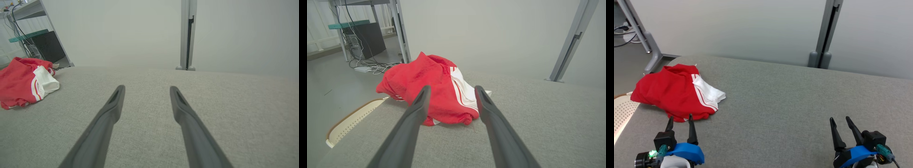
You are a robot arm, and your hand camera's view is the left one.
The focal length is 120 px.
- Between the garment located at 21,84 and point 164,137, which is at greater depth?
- The garment located at 21,84 is the farther one.
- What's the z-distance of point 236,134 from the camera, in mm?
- Somewhere near 172 millimetres.
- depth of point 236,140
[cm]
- That's 16.4 centimetres.
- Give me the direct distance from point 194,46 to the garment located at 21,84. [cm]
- Around 69.9 centimetres, point to point.
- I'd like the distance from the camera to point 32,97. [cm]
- Close to 30.9 centimetres.
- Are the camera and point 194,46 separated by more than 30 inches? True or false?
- False
